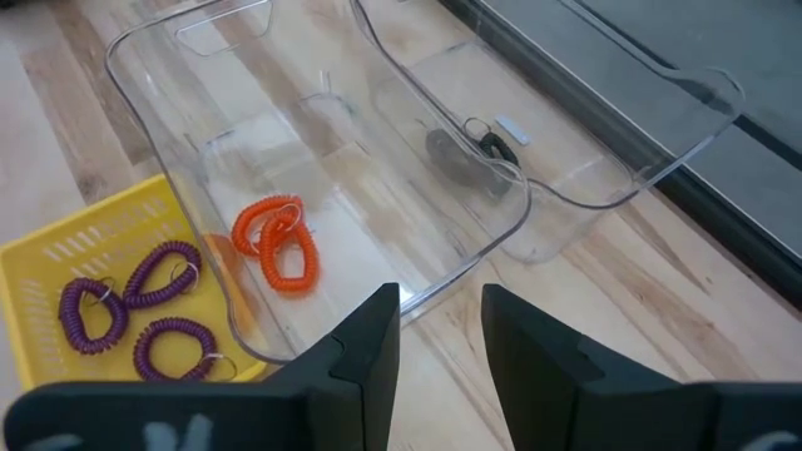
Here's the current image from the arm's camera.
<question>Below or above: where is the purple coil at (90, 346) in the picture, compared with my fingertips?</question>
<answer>below</answer>
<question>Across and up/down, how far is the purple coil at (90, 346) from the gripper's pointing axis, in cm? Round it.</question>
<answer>left: 21 centimetres / down: 10 centimetres</answer>
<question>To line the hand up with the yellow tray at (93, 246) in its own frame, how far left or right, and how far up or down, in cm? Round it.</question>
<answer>left: 22 centimetres / down: 5 centimetres</answer>
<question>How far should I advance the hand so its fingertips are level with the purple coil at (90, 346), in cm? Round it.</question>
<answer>approximately 11 centimetres</answer>
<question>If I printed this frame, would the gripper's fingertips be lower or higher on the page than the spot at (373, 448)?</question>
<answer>higher</answer>
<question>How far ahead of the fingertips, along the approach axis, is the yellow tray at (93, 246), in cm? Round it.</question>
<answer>approximately 16 centimetres</answer>
